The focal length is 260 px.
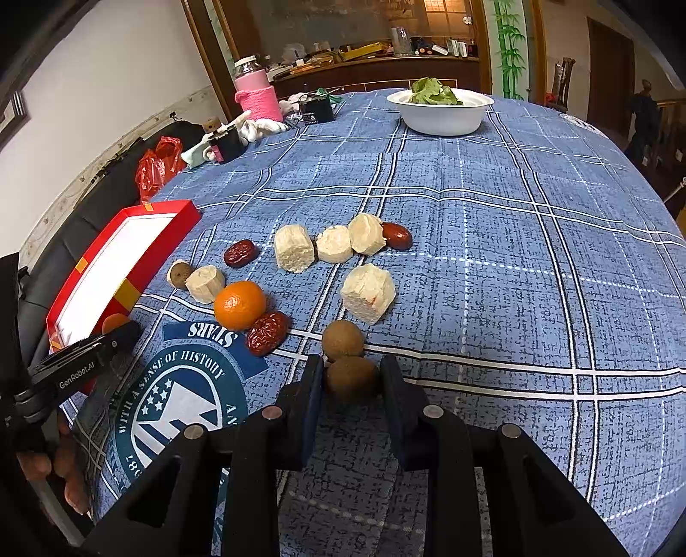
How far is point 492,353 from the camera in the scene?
0.122m

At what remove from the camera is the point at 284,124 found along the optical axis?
1.310 feet

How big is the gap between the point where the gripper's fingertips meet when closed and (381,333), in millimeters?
26

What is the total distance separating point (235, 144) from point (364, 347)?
0.445 metres

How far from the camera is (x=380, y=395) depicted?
0.121 metres

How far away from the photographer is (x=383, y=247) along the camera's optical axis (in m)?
0.184

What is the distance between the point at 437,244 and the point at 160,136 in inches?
62.17

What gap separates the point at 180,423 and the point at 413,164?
1.003ft

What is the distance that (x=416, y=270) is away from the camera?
0.541 feet

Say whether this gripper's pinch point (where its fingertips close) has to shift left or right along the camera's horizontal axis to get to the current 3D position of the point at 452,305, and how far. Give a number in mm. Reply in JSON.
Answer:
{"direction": "right", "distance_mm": 58}

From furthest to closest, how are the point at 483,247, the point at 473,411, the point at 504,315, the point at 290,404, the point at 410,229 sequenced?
the point at 410,229
the point at 483,247
the point at 504,315
the point at 473,411
the point at 290,404

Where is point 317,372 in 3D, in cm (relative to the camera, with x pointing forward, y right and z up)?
(10.4, -1.3, -3.1)

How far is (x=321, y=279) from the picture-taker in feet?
0.582

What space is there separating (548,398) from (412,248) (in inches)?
5.11

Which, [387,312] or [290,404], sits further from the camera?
[387,312]

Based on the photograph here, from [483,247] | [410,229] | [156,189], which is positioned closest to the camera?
[483,247]

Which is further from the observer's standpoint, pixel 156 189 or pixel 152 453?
pixel 156 189

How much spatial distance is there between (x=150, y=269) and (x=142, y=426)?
176 millimetres

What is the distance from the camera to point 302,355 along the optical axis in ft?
0.475

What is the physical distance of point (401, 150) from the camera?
0.279 metres

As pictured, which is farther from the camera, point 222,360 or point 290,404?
point 222,360

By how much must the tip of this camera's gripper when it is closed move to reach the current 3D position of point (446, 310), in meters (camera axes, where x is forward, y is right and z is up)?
(0.014, 0.054, 0.028)

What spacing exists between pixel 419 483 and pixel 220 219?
0.300 metres

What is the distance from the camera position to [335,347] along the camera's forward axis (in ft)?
0.414

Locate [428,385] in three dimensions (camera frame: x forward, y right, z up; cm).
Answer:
(12.0, 3.8, -4.4)

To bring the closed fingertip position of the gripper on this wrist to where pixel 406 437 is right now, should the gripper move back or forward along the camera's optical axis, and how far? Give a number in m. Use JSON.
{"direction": "back", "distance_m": 0.061}

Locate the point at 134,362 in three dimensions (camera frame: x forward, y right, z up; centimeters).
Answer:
(16.0, -17.9, -5.6)
